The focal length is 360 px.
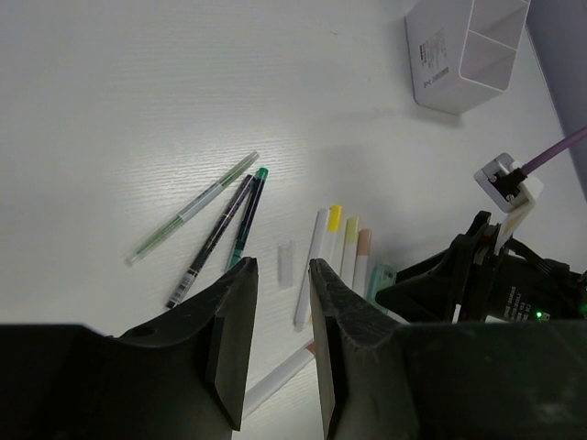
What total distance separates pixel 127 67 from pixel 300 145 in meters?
0.177

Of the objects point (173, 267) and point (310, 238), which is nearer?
point (173, 267)

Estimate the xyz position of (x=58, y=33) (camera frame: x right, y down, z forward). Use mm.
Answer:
(-197, -159, 294)

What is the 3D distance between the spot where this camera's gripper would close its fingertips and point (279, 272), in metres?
0.197

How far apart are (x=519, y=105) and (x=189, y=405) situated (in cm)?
70.6

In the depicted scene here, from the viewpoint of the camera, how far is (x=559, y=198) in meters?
0.601

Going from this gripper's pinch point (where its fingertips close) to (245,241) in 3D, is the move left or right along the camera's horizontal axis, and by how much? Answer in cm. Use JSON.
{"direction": "left", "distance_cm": 4.0}

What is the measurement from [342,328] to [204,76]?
0.334 meters

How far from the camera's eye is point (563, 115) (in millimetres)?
691

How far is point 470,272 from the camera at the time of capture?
0.291 meters

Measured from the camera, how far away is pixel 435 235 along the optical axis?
448mm

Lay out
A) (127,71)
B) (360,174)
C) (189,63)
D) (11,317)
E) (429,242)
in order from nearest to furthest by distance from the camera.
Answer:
(11,317) < (127,71) < (189,63) < (360,174) < (429,242)

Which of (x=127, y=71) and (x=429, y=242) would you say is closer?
(x=127, y=71)

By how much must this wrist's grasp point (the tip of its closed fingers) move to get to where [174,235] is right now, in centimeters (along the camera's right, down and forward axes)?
(-9.8, -0.8, 15.7)

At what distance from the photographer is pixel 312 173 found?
38.2 cm

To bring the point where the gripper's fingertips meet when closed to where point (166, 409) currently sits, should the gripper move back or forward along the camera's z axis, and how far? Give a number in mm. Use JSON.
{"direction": "back", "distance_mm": 94}

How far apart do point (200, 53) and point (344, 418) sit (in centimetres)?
36.5

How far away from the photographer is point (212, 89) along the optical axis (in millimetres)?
348

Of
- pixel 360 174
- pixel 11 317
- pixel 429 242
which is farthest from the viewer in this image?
pixel 429 242

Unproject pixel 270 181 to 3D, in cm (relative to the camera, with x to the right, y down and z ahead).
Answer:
(-2.6, -4.3, 35.7)

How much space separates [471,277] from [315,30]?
327 mm

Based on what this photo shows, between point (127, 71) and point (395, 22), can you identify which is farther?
point (395, 22)

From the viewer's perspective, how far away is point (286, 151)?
373 mm

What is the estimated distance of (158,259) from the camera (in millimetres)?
296

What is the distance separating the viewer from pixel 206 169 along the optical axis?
0.330 m

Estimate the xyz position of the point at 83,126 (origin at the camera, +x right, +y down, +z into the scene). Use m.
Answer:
(-0.173, -0.080, 0.289)

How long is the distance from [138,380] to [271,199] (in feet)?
1.021
